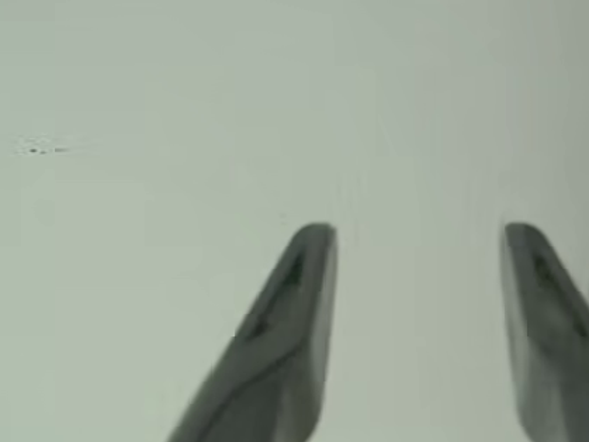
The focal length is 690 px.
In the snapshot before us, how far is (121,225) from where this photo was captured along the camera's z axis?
766 millimetres

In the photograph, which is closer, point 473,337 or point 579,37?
point 579,37

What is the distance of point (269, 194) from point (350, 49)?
18.5 centimetres

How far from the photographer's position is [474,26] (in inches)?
22.27

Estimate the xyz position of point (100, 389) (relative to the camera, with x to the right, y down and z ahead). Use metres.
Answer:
(-0.251, 0.220, 0.956)

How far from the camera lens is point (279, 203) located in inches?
28.35

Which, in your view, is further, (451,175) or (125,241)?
(125,241)

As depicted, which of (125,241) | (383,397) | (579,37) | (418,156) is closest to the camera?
(579,37)

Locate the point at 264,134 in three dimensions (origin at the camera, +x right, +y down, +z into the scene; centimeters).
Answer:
(-2.7, -8.4, 66.9)

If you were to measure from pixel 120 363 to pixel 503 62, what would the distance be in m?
0.613

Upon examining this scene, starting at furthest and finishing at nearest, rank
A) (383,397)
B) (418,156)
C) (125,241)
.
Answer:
(383,397)
(125,241)
(418,156)

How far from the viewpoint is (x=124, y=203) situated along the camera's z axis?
0.747 m

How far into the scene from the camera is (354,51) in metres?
0.600

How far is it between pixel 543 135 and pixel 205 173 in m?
0.334

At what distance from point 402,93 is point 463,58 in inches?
2.53

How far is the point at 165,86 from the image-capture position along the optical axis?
0.652 meters

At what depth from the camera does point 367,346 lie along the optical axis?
84.2cm

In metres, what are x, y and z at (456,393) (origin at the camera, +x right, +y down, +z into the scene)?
(0.210, 0.225, 0.878)

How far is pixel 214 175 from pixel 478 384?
435 millimetres

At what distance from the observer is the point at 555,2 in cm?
54.0

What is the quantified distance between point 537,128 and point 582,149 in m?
0.051

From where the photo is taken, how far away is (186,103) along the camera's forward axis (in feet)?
2.167
